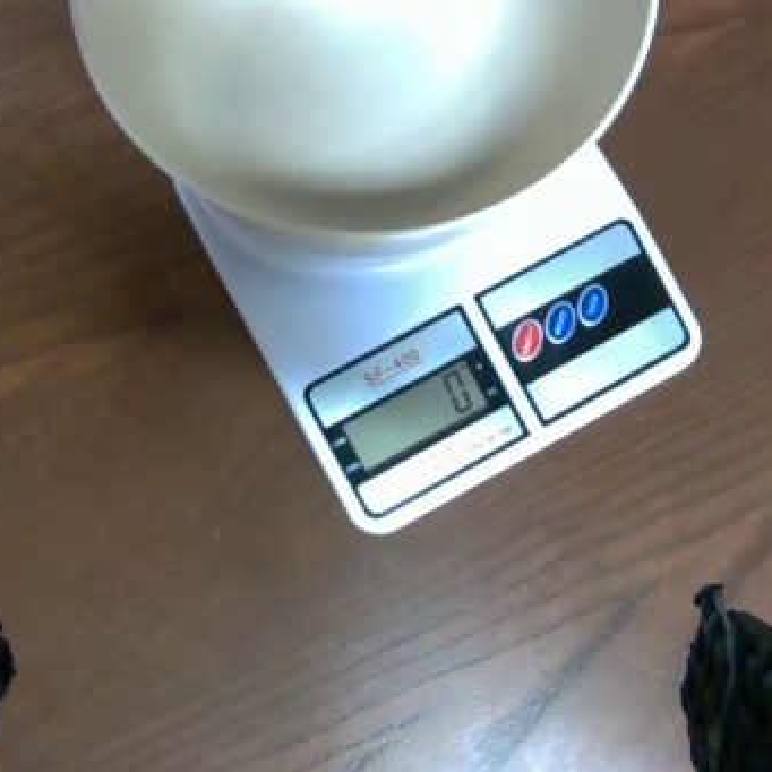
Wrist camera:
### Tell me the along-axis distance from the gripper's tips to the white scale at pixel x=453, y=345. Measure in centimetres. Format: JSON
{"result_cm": 18.3}

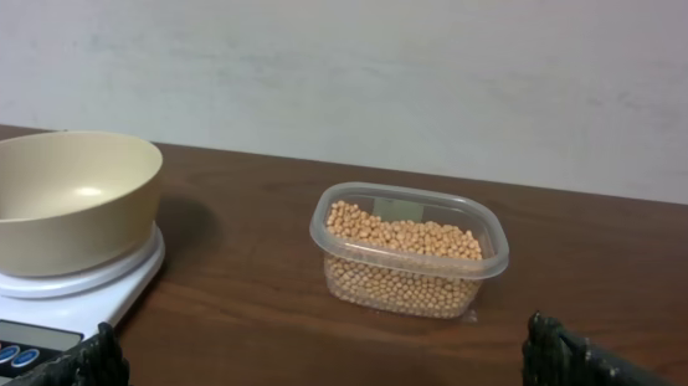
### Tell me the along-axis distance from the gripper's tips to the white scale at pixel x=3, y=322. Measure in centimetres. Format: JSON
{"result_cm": 15.5}

